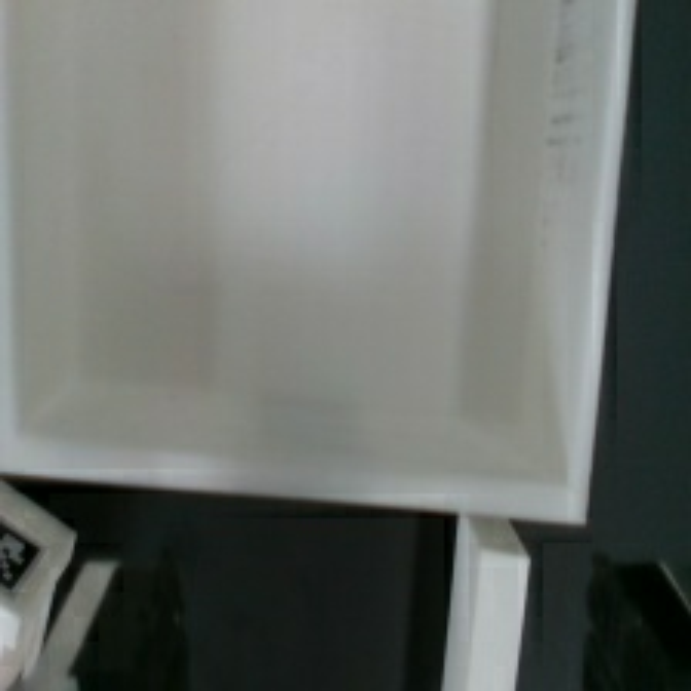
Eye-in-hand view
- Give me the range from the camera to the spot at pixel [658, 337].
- 22.6 cm
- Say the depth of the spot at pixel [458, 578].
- 22.5 cm
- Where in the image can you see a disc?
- I can't answer that: there isn't a disc in the photo.
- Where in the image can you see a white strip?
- [495, 612]
